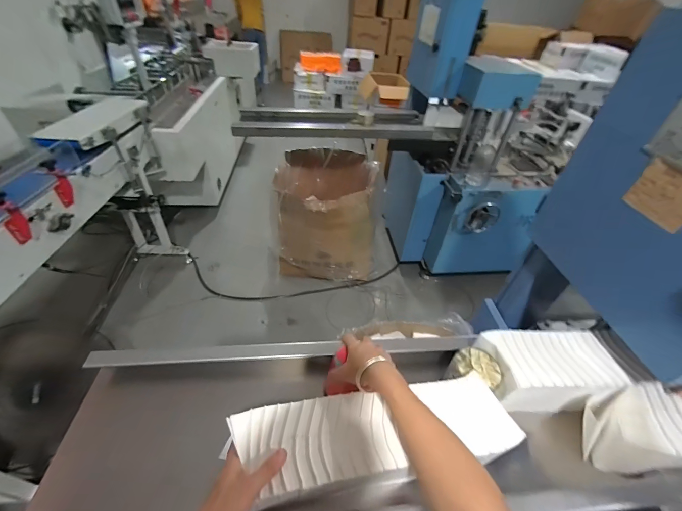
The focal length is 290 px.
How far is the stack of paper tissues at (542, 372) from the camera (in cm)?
57.7
